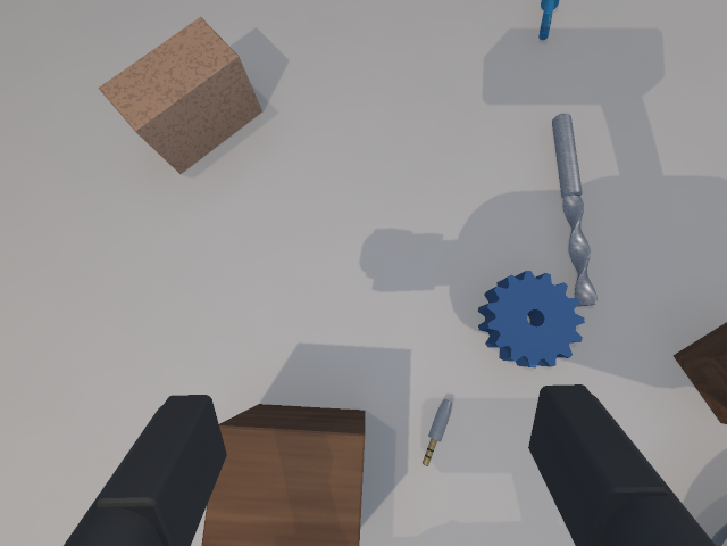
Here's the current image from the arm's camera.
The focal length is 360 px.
Along the camera's viewing axis, the bolt at pixel x=546, y=17 is 242 millimeters out.
Looking through the camera, the plug at pixel x=437, y=429 is about 191 millimeters away.
A string stretched from the block at pixel x=289, y=478 to the box at pixel x=185, y=94 would measure 188 millimeters.
Of the pair the block at pixel x=289, y=478 and the box at pixel x=185, y=94, the one farther out is the box.
Looking at the spot at x=621, y=79 and the gear at pixel x=543, y=315, the camera sits closer to the gear at pixel x=543, y=315.
The spot at x=433, y=364 has a depth from the camera of 204 millimeters.
The spot at x=326, y=8 has a depth from the camera of 254 millimeters.
The z-distance from the camera to the spot at x=665, y=64 is 244 millimeters.
